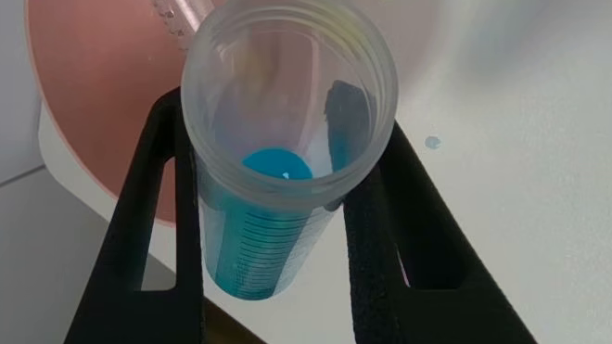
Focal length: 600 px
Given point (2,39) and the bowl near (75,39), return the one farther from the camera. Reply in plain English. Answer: Point (2,39) sits farther back.
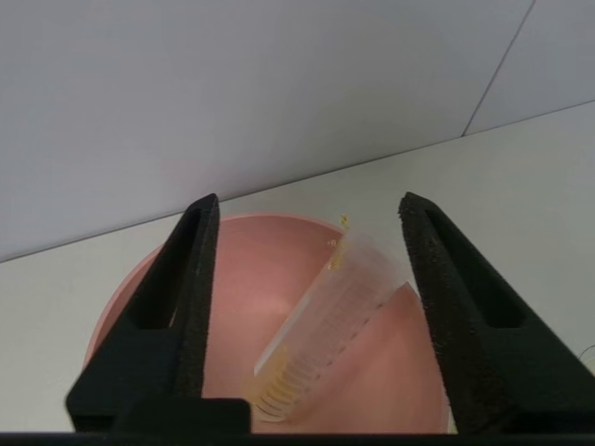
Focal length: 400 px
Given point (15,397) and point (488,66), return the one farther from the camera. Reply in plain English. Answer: Point (488,66) sits farther back.
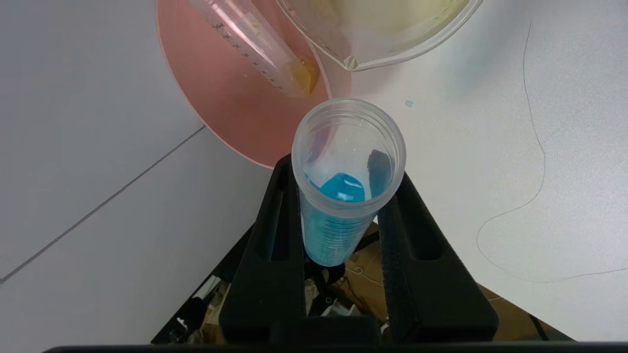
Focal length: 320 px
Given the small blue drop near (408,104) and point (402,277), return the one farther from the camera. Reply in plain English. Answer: The small blue drop near (408,104) sits farther back.
